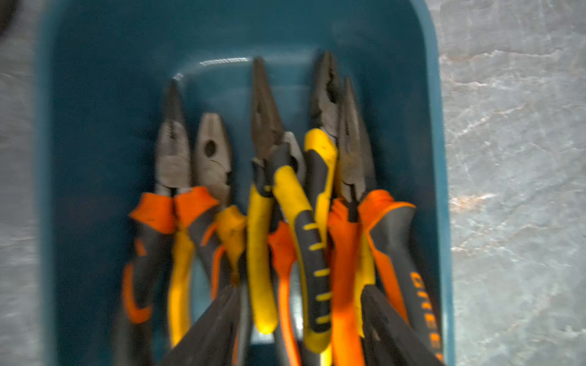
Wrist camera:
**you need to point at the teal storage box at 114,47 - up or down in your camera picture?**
Up from the camera's view.

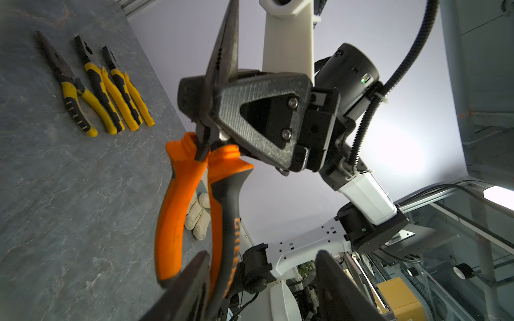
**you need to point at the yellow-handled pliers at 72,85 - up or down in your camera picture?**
Up from the camera's view.

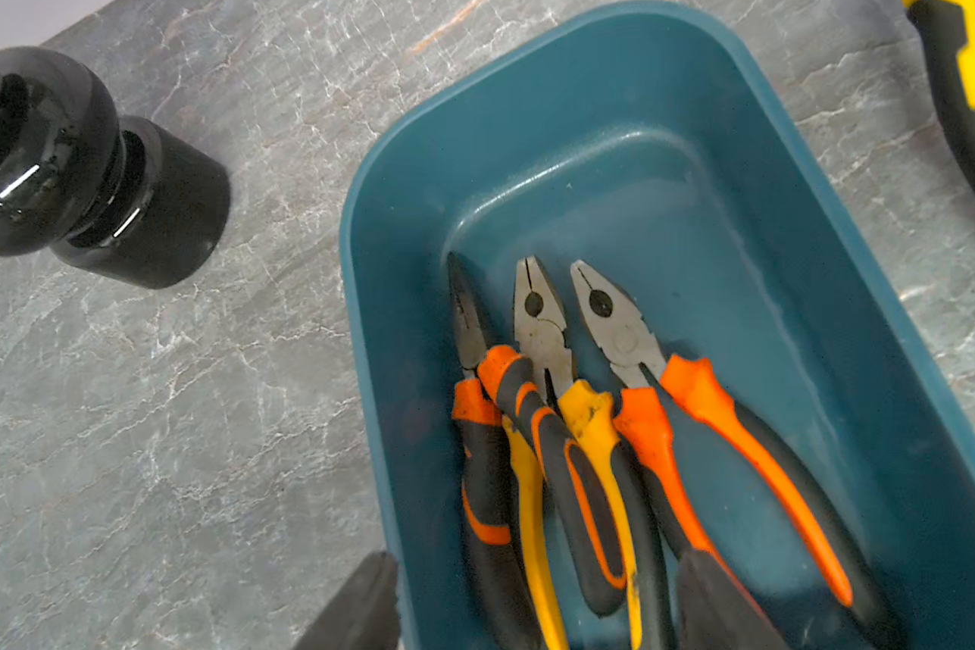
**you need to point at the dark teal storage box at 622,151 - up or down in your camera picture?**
Up from the camera's view.

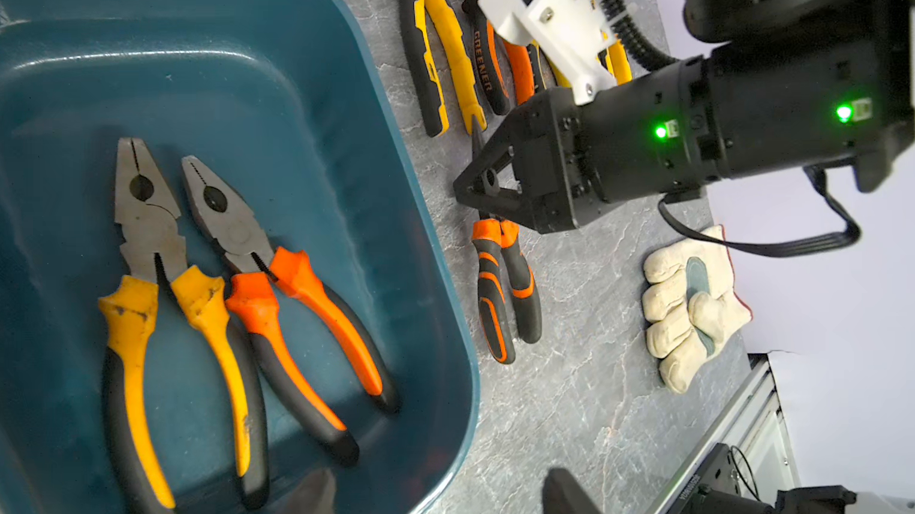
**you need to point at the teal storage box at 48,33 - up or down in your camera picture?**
Up from the camera's view.

